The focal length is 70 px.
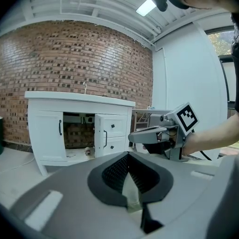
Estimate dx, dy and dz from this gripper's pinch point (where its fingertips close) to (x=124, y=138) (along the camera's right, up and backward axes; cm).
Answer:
(2.8, -15.3, -63.9)

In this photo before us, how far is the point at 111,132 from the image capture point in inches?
26.84

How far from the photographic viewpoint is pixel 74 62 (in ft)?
2.642

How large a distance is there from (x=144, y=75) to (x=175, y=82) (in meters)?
0.669

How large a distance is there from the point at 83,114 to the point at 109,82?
663mm

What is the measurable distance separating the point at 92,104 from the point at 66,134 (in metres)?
0.711

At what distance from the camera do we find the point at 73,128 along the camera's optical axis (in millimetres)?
933

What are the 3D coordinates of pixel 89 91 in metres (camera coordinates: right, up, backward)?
(-0.442, 0.411, -0.975)

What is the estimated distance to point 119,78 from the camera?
1134 millimetres

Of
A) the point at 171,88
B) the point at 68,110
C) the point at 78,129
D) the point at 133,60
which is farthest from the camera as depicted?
the point at 133,60

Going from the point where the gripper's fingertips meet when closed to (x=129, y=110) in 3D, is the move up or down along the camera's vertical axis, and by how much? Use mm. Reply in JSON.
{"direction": "up", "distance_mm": 153}

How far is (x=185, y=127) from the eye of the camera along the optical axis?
0.123m

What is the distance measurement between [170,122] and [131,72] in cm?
141.7

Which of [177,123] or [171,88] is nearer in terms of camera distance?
[177,123]

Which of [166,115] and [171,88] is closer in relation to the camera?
[166,115]

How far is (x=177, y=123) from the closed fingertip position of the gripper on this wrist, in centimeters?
12.6

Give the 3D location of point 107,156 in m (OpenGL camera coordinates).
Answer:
(-0.017, -0.051, -0.090)

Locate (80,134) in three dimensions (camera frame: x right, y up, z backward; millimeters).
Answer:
(-583, -215, -981)

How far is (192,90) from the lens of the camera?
740 mm

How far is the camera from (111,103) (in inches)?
24.29

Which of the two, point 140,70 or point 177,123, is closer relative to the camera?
point 177,123

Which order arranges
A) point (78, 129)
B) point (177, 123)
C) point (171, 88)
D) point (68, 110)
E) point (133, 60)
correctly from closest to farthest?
point (177, 123) → point (68, 110) → point (78, 129) → point (171, 88) → point (133, 60)

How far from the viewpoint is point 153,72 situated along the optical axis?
141.1cm

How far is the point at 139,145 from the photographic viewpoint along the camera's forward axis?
104.6 cm

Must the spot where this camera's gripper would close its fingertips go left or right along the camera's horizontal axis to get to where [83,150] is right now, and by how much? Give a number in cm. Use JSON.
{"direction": "left", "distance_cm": 47.4}

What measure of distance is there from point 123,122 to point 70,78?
971mm

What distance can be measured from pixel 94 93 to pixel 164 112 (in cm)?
101.1
